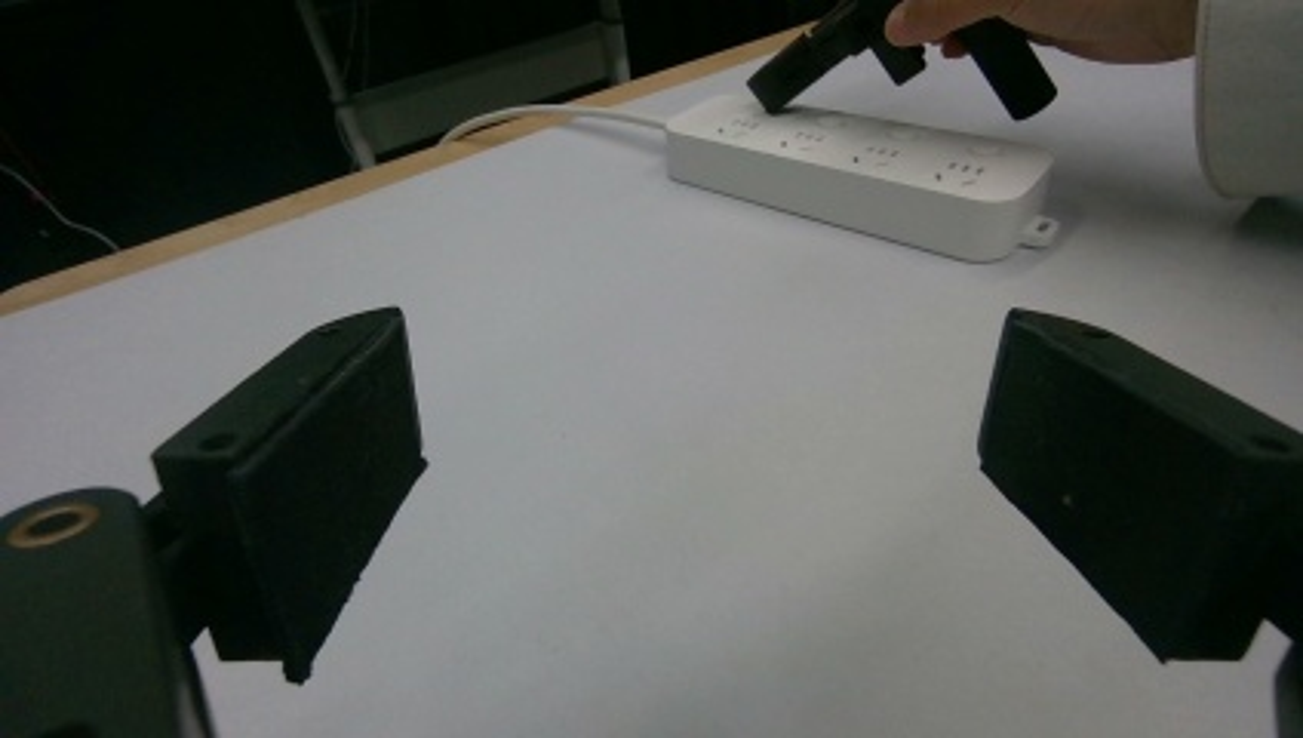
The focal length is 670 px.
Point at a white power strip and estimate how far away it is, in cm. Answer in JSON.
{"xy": [929, 189], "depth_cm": 30.3}
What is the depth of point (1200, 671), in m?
0.164
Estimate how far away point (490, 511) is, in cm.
22.9
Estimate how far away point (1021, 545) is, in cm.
19.7
